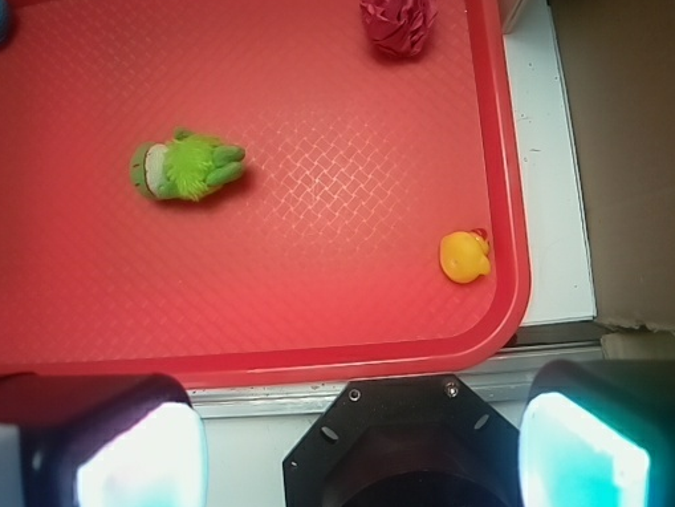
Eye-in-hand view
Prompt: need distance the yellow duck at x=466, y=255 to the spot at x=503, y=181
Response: 5.6 centimetres

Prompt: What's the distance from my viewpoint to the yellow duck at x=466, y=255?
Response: 28.2 centimetres

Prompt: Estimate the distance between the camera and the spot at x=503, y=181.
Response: 28.6 centimetres

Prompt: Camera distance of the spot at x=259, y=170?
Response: 30.8 centimetres

